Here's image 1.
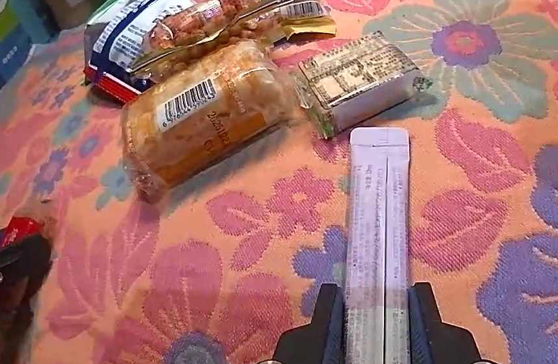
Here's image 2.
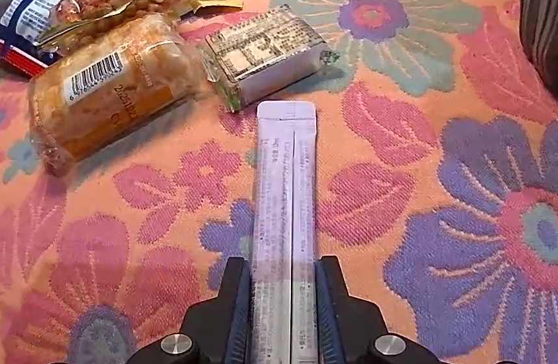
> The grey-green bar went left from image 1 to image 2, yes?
yes
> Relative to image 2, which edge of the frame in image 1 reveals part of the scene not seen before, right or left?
left
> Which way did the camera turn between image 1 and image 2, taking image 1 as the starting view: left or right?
right
